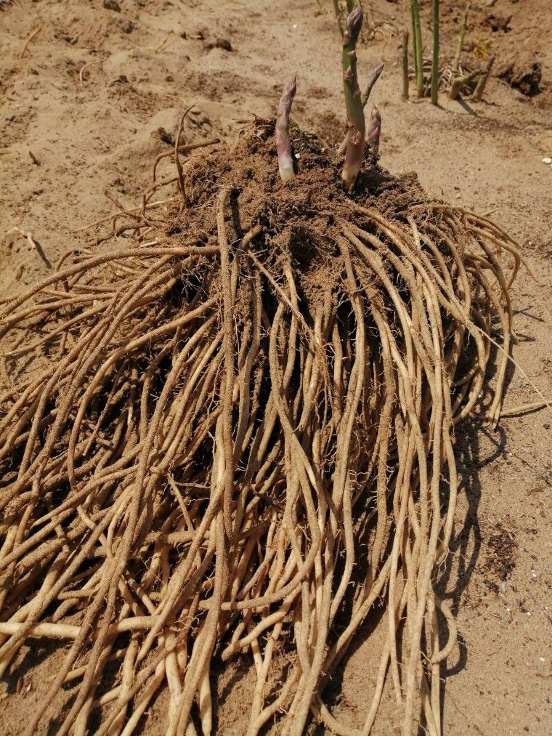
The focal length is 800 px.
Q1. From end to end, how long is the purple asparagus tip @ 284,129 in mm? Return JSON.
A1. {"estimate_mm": 77}

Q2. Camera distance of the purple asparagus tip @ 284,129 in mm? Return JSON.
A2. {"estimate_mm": 595}

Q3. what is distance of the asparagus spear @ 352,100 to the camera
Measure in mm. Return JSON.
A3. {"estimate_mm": 575}

